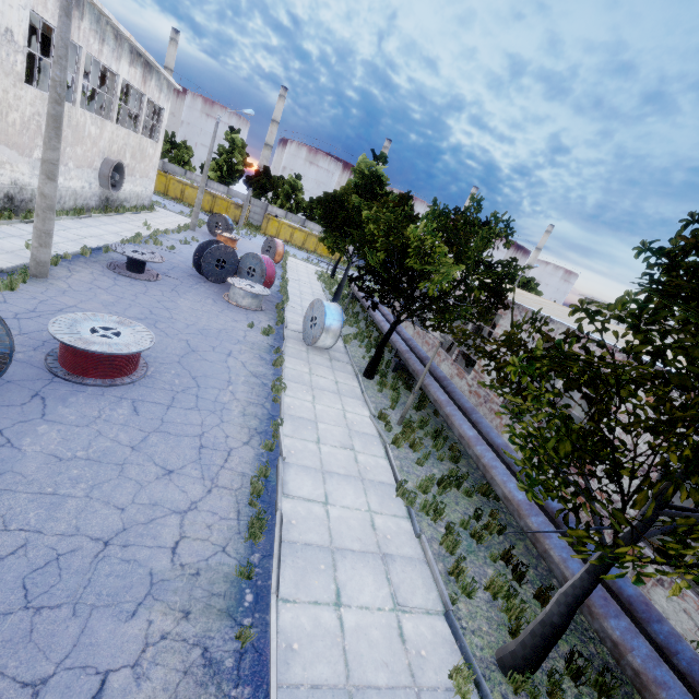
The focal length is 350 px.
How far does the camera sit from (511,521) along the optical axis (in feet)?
30.1

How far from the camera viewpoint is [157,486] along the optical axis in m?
6.10

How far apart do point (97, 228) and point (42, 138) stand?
4.41 meters

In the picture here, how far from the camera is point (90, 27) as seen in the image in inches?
664

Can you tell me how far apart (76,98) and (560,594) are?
86.4 ft

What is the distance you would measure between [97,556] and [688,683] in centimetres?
891

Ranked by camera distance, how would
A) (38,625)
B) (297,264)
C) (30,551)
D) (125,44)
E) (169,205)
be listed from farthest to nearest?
(169,205) > (297,264) > (125,44) > (30,551) > (38,625)

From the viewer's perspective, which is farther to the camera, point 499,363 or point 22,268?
point 22,268

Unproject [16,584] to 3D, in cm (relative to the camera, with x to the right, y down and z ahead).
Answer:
(-397, 281, 417)

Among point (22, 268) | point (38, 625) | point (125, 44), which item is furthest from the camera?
point (125, 44)

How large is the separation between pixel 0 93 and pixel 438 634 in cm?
2186

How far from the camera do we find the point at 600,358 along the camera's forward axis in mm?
3334

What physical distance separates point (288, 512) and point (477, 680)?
3.82 metres

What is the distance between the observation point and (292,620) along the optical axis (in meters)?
4.96

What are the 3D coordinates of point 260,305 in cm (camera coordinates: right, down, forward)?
(-438, -218, 1719)

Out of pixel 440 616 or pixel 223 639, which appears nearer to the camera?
pixel 223 639

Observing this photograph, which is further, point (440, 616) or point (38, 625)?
point (440, 616)

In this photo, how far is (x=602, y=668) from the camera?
230 inches

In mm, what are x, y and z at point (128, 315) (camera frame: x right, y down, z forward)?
(-7233, -1125, 11430)

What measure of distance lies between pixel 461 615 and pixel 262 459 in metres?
4.74

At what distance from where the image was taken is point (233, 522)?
19.8 feet

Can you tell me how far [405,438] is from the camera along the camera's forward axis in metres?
10.3

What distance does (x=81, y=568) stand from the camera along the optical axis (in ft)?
15.0
